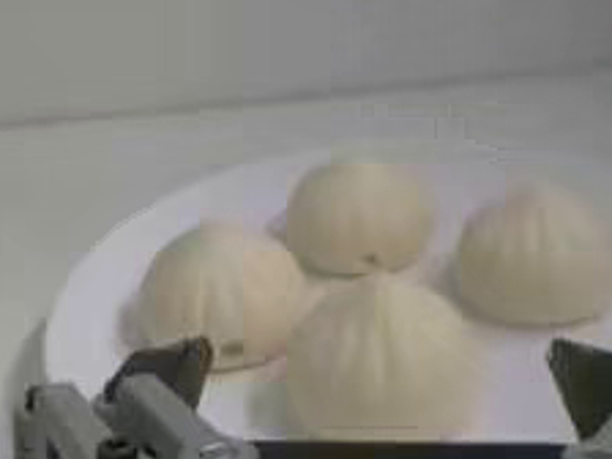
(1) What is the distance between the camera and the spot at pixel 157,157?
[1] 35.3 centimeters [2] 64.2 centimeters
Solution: [2] 64.2 centimeters
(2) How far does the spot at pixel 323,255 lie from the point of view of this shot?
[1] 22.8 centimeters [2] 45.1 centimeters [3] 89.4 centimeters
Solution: [2] 45.1 centimeters
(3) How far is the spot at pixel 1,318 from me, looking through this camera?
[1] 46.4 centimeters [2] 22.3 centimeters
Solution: [1] 46.4 centimeters
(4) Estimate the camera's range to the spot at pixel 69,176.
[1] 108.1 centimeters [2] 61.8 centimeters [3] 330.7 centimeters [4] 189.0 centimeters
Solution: [2] 61.8 centimeters
